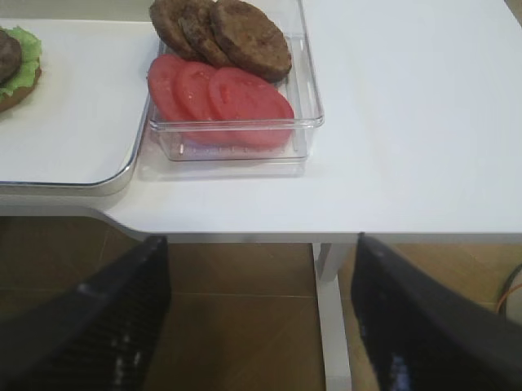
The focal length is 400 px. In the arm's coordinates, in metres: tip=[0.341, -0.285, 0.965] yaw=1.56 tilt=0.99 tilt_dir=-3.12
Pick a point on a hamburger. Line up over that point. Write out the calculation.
Hamburger: pixel (20, 48)
Spot straight below the gripper: (270, 363)
Error right in the image ~ -0.230 m
Error up in the image ~ 0.266 m
Image right, in the arm's axes = (cos(yaw), sin(yaw)) = (cos(1.56), sin(1.56)) = (0.011, 1.000)
Image up, in the arm's axes = (-sin(yaw), cos(yaw)) = (-1.000, 0.011)
Move = error right * image right + error up * image up = -0.230 * (0.011, 1.000) + 0.266 * (-1.000, 0.011) = (-0.269, -0.227) m
Target = tip + move = (0.341, -0.285) + (-0.269, -0.227) = (0.072, -0.512) m
Length of the move = sqrt((-0.269)**2 + (-0.227)**2) = 0.352 m
Lined up before the move (within 0.02 m)? 0.352 >= 0.02, so no
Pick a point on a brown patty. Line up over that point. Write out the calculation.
Brown patty: pixel (249, 37)
Spot straight below the gripper: (270, 363)
Error right in the image ~ -0.018 m
Error up in the image ~ 0.276 m
Image right, in the arm's axes = (cos(yaw), sin(yaw)) = (cos(1.56), sin(1.56)) = (0.011, 1.000)
Image up, in the arm's axes = (-sin(yaw), cos(yaw)) = (-1.000, 0.011)
Move = error right * image right + error up * image up = -0.018 * (0.011, 1.000) + 0.276 * (-1.000, 0.011) = (-0.276, -0.015) m
Target = tip + move = (0.341, -0.285) + (-0.276, -0.015) = (0.065, -0.300) m
Length of the move = sqrt((-0.276)**2 + (-0.015)**2) = 0.276 m
Lined up before the move (within 0.02 m)? 0.276 >= 0.02, so no
